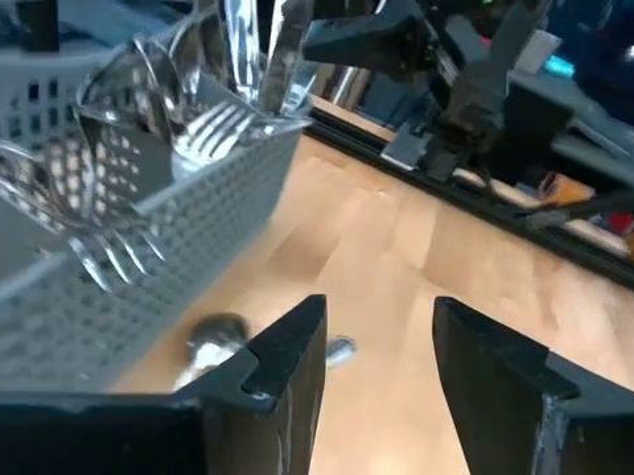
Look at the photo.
Question: Check: the surface at (138, 296) nearer than 60cm to camera? (Y/N)
Answer: Y

Question: What distance is the surface at (452, 44) from the camera at? (Unit: cm) Digits only.
Answer: 28.9

Question: The surface at (252, 44) or the surface at (552, 98): which one is farther away from the camera?
Answer: surface at (552, 98)

